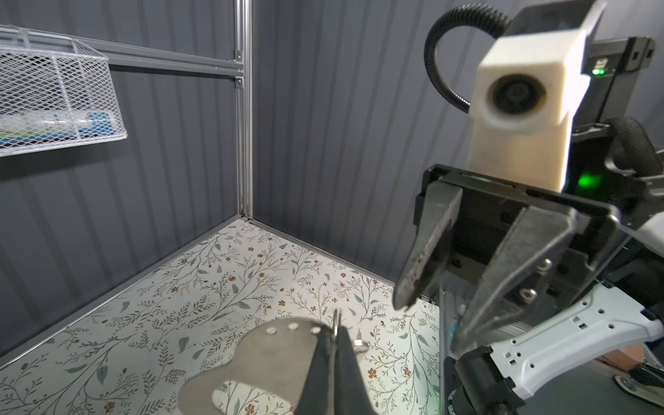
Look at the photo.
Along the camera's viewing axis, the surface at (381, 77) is 22 in out.
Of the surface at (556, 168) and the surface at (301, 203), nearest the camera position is the surface at (556, 168).
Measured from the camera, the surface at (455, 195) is 6 in away.
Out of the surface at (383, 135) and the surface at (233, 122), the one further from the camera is the surface at (233, 122).
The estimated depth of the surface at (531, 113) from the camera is 4 in.
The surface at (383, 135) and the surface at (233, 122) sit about 19 in from each other.
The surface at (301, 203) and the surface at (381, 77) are 17 in apart.
